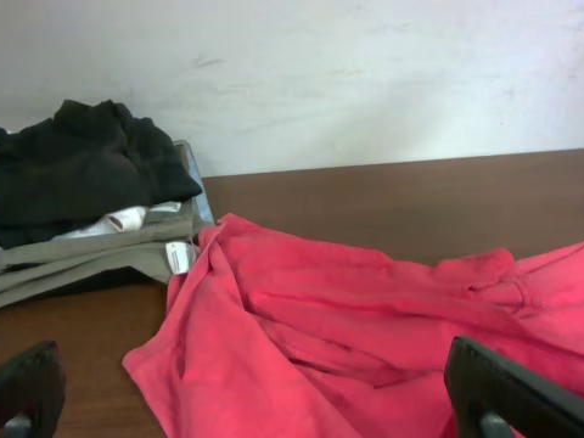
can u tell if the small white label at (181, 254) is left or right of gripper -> Left.
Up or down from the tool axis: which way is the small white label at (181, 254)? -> Down.
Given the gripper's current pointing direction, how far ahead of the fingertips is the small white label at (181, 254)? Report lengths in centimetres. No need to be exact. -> Around 25 cm.
